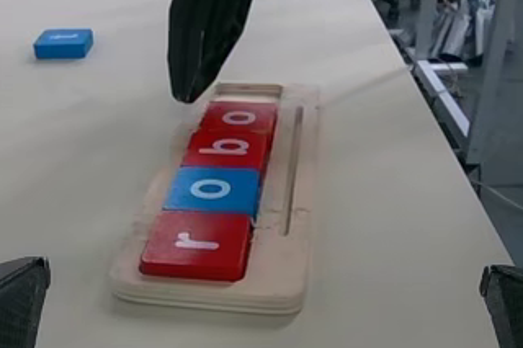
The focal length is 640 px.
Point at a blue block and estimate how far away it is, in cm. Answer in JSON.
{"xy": [208, 190], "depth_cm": 22.3}
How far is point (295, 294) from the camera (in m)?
0.182
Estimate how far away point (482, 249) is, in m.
0.209
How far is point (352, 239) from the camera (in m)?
0.216
